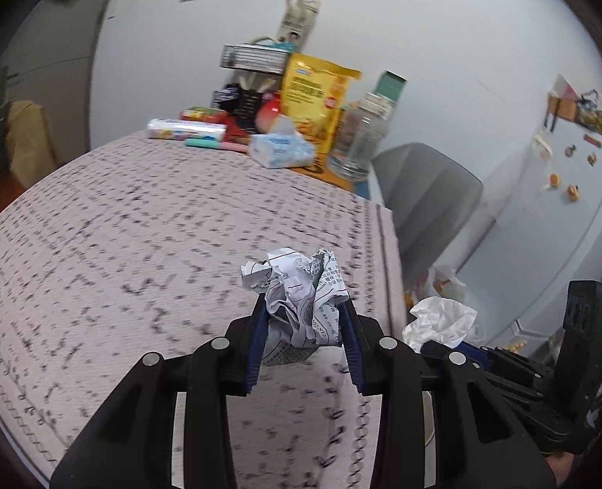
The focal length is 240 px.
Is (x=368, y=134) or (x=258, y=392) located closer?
(x=258, y=392)

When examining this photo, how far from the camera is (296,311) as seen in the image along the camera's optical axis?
3.88 inches

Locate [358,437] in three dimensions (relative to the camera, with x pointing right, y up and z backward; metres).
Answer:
(0.049, -0.167, -0.149)

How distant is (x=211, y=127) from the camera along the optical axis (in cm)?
48.3

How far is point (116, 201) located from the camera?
26.8 cm

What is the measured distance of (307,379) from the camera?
7.25 inches

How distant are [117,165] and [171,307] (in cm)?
34.2

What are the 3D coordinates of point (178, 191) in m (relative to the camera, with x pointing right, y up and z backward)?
(-0.193, 0.083, -0.331)

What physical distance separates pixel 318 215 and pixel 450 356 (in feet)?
1.13

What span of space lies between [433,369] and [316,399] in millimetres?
143

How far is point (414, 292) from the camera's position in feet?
3.48

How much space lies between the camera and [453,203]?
611 millimetres

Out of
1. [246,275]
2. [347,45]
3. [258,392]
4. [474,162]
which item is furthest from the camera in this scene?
[474,162]

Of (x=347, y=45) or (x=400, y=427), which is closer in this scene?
(x=400, y=427)

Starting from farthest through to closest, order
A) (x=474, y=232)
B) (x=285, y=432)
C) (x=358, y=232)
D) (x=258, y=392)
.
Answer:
1. (x=474, y=232)
2. (x=358, y=232)
3. (x=258, y=392)
4. (x=285, y=432)

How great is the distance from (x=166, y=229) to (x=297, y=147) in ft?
1.15

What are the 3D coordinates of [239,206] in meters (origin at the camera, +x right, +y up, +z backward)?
(-0.093, 0.057, -0.348)

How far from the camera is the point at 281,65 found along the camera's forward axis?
24.93 inches

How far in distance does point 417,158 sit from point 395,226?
0.928 feet

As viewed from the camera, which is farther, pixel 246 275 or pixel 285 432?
pixel 285 432

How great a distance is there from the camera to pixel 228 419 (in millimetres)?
138

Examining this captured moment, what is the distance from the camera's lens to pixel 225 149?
501mm

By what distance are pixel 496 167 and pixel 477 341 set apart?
30.33 inches
